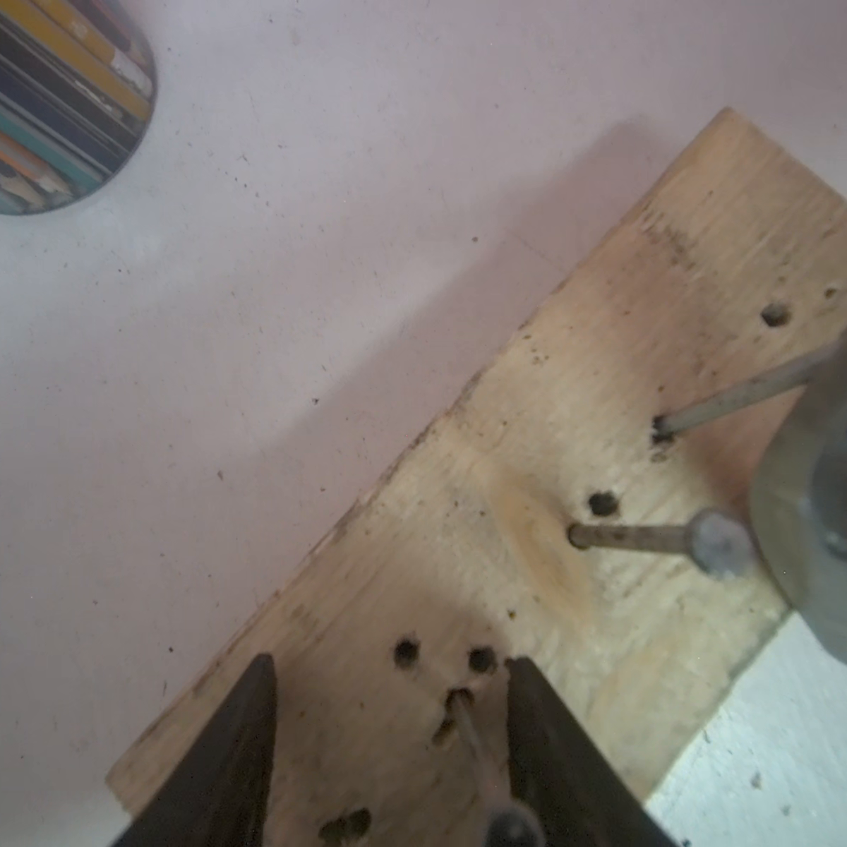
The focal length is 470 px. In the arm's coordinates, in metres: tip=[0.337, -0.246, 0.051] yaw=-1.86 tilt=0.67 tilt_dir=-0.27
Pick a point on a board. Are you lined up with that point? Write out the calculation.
Board: at (449, 566)
Spot straight below the gripper: (388, 671)
Error right in the image ~ 0.014 m
Error up in the image ~ 0.021 m
Image right, in the arm's axes = (cos(yaw), sin(yaw)) = (cos(-1.86), sin(-1.86)) = (-0.285, -0.958)
Image up, in the arm's axes = (-sin(yaw), cos(yaw)) = (0.958, -0.285)
Move = error right * image right + error up * image up = 0.014 * (-0.285, -0.958) + 0.021 * (0.958, -0.285) = (0.016, -0.019) m
New position = tip + move = (0.337, -0.246) + (0.016, -0.019) = (0.353, -0.265) m
Length of the move = sqrt(0.016**2 + (-0.019)**2) = 0.025 m
Lined up (within 0.02 m)? 0.025 >= 0.02, so no
